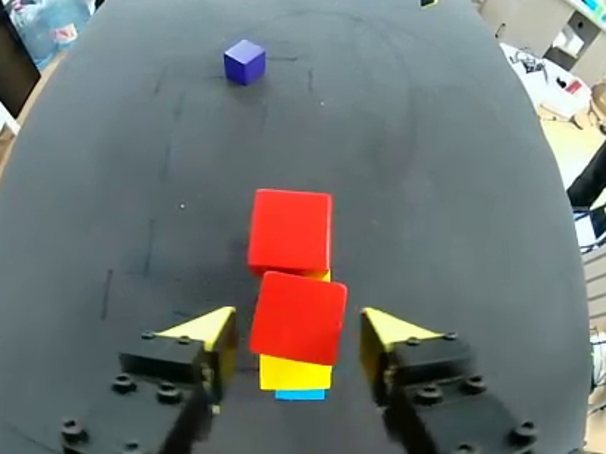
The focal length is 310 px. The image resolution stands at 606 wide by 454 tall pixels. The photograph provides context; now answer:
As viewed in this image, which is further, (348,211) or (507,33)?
(507,33)

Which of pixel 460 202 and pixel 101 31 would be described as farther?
pixel 101 31

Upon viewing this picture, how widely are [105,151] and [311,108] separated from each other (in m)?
0.208

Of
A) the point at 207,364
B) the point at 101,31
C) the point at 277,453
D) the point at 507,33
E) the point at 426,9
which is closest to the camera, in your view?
the point at 207,364

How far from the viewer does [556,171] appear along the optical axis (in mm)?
309

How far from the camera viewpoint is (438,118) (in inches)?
12.05

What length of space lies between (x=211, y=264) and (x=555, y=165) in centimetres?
43.2

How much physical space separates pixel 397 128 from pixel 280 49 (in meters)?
0.164

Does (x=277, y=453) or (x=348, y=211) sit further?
(x=348, y=211)

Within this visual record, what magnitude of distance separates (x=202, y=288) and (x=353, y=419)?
150 millimetres

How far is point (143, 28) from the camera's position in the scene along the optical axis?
31.5 centimetres

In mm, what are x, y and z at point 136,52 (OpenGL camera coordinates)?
(-207, 210, -297)

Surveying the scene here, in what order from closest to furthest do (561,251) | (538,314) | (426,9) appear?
(538,314)
(561,251)
(426,9)

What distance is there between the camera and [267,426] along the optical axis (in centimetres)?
19.0

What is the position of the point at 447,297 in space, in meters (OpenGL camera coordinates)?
(0.121, -0.061, -0.238)

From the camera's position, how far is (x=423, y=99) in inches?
12.36

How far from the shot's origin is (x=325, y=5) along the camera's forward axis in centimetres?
36.3

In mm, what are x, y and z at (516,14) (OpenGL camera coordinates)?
(1251, 1175, -1142)

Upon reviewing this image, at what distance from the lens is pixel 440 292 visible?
0.239 meters

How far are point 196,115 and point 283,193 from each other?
200 mm

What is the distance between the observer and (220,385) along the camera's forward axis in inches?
3.48

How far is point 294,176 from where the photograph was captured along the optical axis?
0.854 feet

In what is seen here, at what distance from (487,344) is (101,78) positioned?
19.27 inches
